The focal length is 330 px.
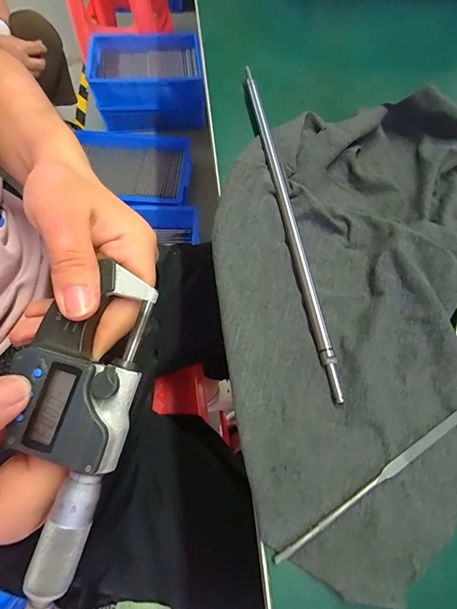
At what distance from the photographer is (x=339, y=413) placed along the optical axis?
170 millimetres

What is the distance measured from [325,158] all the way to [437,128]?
10.7 cm

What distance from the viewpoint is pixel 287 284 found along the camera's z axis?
0.666 feet

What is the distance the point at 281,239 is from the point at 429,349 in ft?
0.36

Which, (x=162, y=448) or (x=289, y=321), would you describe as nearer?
(x=289, y=321)

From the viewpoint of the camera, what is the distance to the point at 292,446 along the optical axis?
0.16 metres

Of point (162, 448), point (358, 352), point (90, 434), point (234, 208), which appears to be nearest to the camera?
point (90, 434)

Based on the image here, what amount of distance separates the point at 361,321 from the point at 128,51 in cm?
136.6

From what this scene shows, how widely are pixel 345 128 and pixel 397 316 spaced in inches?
5.83

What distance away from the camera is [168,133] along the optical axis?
1128 mm

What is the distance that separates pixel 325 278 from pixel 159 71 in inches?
48.65

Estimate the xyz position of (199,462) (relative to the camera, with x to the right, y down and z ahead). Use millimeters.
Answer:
(-31, 182, 401)

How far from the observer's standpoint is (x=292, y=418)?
0.17m

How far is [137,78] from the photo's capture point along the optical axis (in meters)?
1.10

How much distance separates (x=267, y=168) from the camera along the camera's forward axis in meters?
0.23

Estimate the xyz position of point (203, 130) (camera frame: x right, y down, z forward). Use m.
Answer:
(-0.080, -0.578, 1.067)

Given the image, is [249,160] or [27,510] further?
[249,160]

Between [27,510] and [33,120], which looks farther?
[33,120]

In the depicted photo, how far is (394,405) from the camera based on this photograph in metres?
0.17

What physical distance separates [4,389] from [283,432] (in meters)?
0.12

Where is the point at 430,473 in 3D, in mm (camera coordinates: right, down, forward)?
(98, 81, 159)

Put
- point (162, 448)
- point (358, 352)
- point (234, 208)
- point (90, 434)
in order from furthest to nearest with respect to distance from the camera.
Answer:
point (162, 448) → point (234, 208) → point (358, 352) → point (90, 434)

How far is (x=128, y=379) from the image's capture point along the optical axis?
0.16 m
